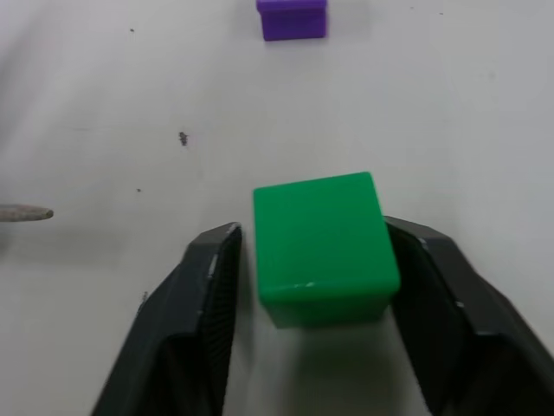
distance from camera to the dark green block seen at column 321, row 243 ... 7.4 cm.
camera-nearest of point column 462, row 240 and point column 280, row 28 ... Point column 462, row 240.
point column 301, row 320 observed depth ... 8.3 cm.
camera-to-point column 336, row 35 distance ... 14.7 cm.
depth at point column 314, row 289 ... 6.9 cm.
